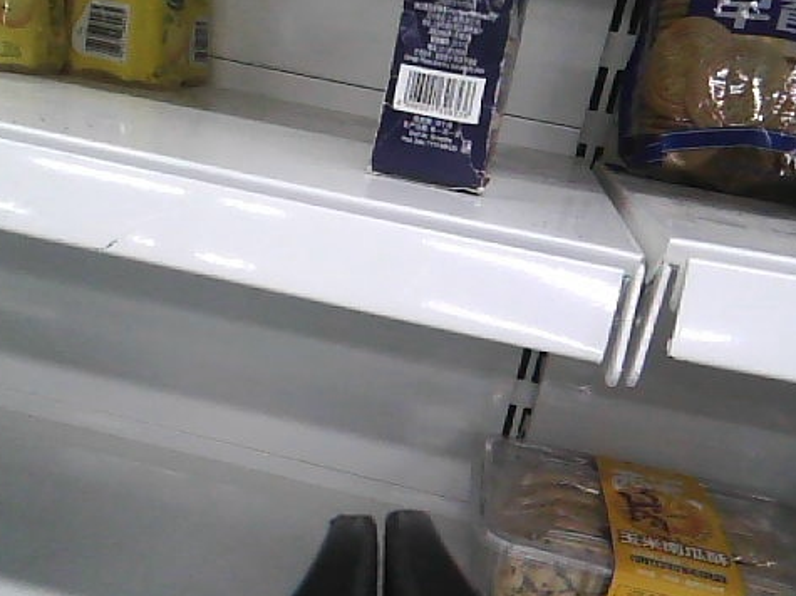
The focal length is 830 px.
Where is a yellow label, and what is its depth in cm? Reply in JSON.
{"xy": [664, 571], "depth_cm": 47.5}
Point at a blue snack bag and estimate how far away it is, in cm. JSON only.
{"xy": [770, 94], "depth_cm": 43.6}
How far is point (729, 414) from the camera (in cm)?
59.7
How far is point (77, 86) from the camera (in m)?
0.425
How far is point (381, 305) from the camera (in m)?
0.254
